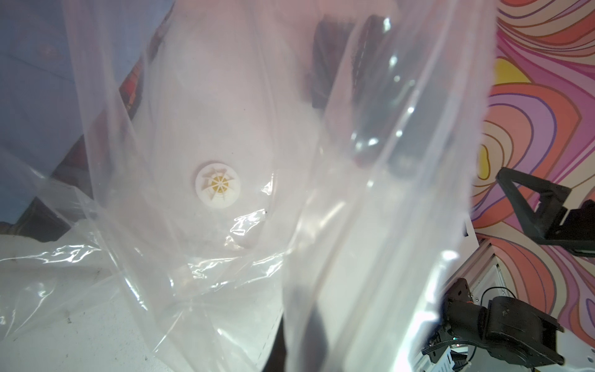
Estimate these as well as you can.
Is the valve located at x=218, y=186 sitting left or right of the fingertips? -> Left.
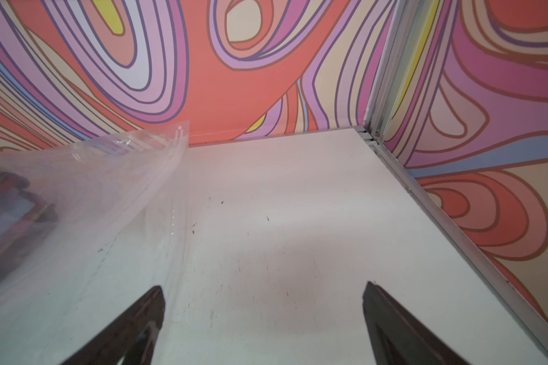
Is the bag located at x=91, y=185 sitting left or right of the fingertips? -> Left.
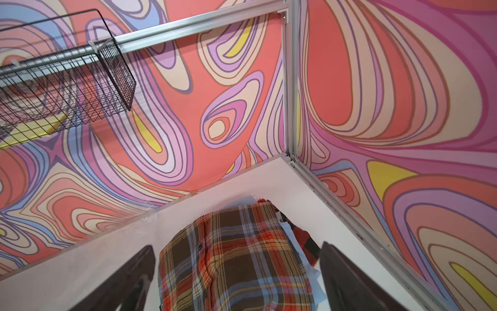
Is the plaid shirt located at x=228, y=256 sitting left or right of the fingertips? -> Left.
